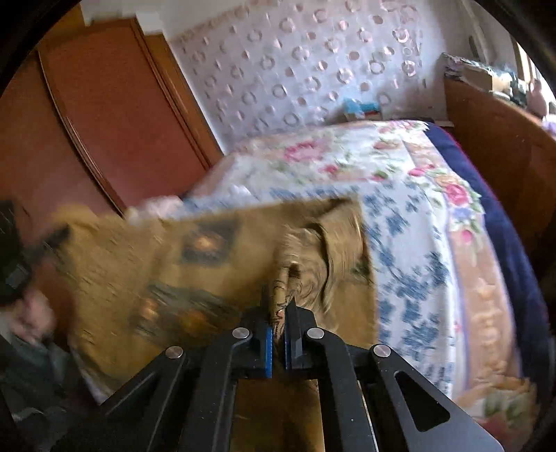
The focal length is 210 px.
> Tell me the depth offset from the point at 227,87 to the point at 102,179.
-1.04 metres
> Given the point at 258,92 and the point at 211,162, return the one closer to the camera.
The point at 211,162
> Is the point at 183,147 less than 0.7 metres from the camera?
No
